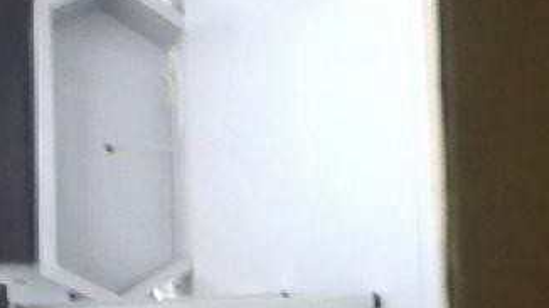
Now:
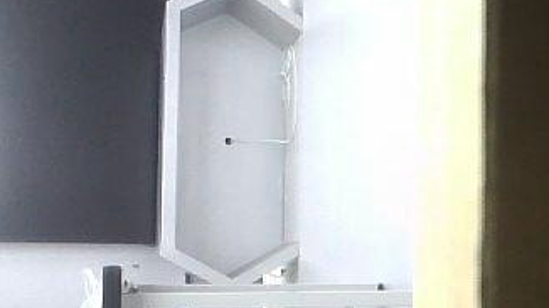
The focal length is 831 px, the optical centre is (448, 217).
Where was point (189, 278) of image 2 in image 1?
[74, 297]
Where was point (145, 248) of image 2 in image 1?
[23, 266]
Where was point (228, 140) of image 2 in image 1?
[108, 147]
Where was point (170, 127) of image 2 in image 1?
[45, 135]
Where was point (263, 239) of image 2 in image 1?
[152, 253]
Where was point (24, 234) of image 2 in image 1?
out of view
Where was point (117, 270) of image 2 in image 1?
[2, 287]
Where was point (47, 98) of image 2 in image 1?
out of view
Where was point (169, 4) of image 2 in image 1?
[37, 1]
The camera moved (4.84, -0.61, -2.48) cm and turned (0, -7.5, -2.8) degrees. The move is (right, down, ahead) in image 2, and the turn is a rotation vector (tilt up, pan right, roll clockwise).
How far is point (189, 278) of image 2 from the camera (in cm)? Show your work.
Same point in image 1: (74, 297)
Lens distortion: small
Corrected for the turn = (74, 297) rotated by (0, 7.5, 2.8) degrees = (195, 278)
Shift in x = 195 − 189 = 6 px, too small to triangulate
Estimated depth ≈ 488.0 cm
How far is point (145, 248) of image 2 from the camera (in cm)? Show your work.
Same point in image 1: (23, 266)
Lens distortion: small
Corrected for the turn = (23, 266) rotated by (0, 7.5, 2.8) degrees = (151, 246)
Shift in x = 151 − 145 = 6 px, too small to triangulate
Estimated depth ≈ 482.8 cm
